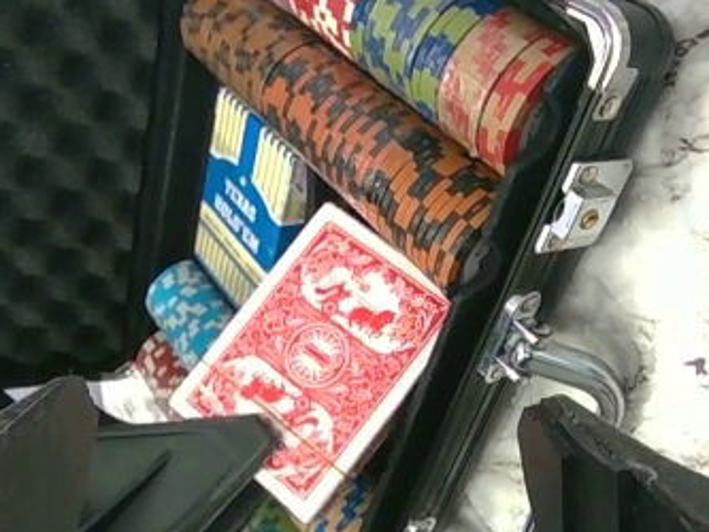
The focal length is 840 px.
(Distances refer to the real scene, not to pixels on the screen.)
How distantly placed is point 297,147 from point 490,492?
0.480 feet

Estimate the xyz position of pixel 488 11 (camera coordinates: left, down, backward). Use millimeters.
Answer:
(-36, -69, -230)

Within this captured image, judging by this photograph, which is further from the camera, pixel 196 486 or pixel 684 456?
pixel 196 486

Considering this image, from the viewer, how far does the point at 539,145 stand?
0.219 m

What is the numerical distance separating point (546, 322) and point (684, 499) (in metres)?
0.174

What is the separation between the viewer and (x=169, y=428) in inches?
10.76

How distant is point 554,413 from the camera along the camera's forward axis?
13.8 cm

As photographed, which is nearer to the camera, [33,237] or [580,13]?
[580,13]

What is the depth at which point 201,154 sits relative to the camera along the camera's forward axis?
15.40 inches

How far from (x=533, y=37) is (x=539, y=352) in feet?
0.290

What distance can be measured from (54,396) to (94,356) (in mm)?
353

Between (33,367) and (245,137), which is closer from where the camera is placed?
(245,137)

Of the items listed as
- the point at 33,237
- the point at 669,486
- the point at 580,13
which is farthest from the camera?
the point at 33,237

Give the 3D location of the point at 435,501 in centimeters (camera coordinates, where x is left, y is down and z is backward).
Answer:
(-2.9, 8.5, -30.0)

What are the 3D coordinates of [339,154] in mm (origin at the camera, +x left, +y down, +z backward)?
(5, -36, -275)

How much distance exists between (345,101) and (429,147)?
0.038m

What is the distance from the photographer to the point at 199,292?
40.6cm

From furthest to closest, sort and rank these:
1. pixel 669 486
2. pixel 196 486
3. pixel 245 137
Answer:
pixel 245 137 → pixel 196 486 → pixel 669 486

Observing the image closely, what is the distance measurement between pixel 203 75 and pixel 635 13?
210mm

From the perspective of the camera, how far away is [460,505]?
321mm

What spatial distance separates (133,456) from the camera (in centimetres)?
27.4

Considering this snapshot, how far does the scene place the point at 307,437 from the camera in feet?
0.898

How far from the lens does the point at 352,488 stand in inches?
12.86
